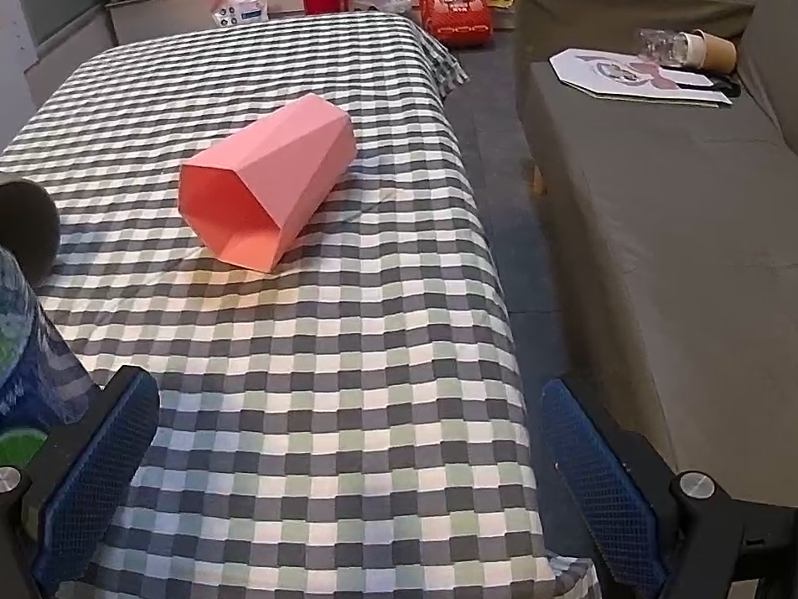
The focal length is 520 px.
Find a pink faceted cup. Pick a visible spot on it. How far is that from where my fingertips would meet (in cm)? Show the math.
Where the fingertips would meet: pixel (356, 373), depth: about 12.9 cm
Pink faceted cup: pixel (269, 188), depth: about 23.9 cm
Forward = object depth - fingertip depth = 23.9 - 12.9 = 11.0 cm
Right of the fingertips: about -4.0 cm
Down from the fingertips: about -5.6 cm
Distance = sqrt(forward^2 + right^2 + down^2) = sqrt(11.0^2 + (-4.0)^2 + (-5.6)^2) = 13.0 cm
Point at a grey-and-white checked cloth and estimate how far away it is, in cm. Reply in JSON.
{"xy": [311, 381], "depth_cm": 21.4}
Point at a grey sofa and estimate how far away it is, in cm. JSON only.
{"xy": [772, 213], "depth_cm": 55.3}
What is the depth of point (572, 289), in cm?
68.2
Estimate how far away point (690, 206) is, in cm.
57.9
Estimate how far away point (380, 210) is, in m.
0.29
